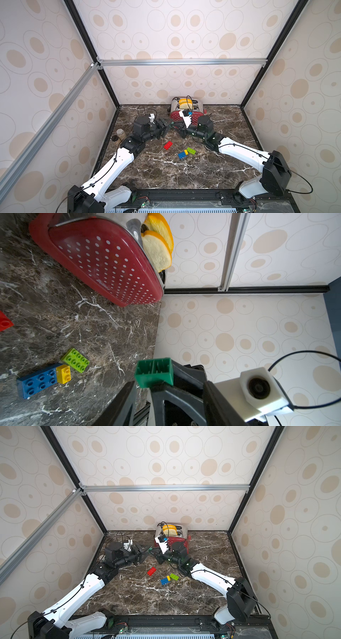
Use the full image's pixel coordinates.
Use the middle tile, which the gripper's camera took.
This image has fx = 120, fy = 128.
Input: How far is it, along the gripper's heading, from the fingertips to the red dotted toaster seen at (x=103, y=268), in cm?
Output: I'd say 21.5 centimeters.
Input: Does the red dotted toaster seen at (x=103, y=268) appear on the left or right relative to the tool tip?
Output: It's left for the red dotted toaster seen at (x=103, y=268).
